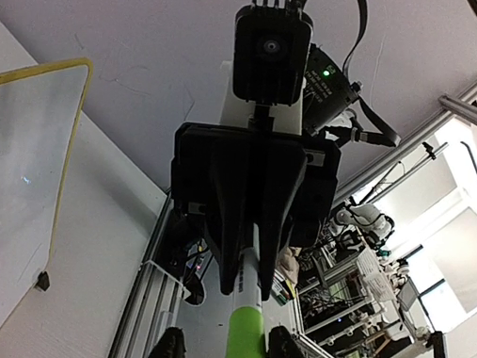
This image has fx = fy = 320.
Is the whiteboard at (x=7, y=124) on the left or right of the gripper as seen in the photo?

left

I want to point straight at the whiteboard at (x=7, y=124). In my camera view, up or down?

up

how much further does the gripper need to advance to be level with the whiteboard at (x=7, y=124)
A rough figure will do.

117 mm

